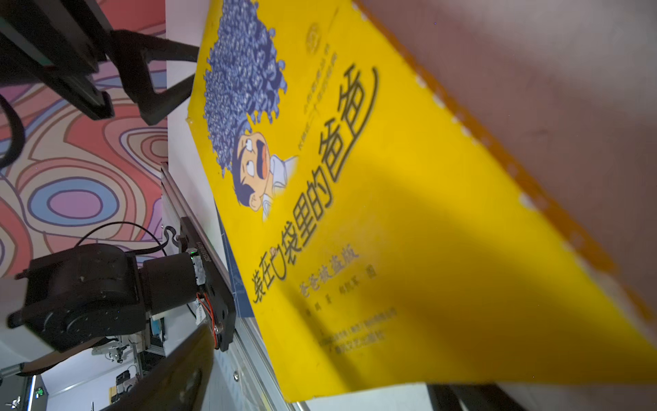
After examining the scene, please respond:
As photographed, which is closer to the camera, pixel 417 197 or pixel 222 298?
pixel 417 197

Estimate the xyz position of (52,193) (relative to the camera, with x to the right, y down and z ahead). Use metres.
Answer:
(-0.491, -0.020, 0.424)

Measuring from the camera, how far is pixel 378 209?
0.248 ft

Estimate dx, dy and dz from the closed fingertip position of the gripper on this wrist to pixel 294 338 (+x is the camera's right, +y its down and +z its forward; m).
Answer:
(-0.013, 0.017, 0.031)

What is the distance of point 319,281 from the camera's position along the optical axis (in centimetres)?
10.5

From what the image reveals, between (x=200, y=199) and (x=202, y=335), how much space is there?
0.270 metres

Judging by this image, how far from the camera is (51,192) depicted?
0.423 m

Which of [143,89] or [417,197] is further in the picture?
[143,89]

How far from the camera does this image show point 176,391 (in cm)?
7.2

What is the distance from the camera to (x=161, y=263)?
29.4 cm

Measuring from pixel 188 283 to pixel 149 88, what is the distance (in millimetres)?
218

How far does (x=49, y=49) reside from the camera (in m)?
0.114

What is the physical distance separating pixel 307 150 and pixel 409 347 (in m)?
0.078

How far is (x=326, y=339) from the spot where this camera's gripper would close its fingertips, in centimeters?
1.3

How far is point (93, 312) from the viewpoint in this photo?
22.3 cm

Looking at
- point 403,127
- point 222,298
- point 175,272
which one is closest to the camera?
point 403,127

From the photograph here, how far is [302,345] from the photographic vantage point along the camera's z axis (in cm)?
12.1

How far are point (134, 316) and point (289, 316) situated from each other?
231 mm

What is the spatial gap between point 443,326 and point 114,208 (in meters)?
0.637

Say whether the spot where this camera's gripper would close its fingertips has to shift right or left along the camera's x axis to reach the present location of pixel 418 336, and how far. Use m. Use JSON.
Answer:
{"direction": "right", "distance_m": 0.032}

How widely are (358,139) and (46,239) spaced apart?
658mm

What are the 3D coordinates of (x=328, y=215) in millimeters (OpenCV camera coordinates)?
(5, 4, 95)

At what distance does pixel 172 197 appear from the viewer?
0.449m

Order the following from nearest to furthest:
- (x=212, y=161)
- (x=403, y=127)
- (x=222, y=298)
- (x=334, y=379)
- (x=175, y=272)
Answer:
1. (x=403, y=127)
2. (x=334, y=379)
3. (x=212, y=161)
4. (x=222, y=298)
5. (x=175, y=272)

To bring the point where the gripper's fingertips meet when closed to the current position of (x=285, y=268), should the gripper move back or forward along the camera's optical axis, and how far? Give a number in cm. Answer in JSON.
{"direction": "forward", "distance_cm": 3.0}

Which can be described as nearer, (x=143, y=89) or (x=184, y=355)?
(x=184, y=355)

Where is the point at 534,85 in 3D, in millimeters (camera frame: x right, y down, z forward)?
(61, -31, 65)
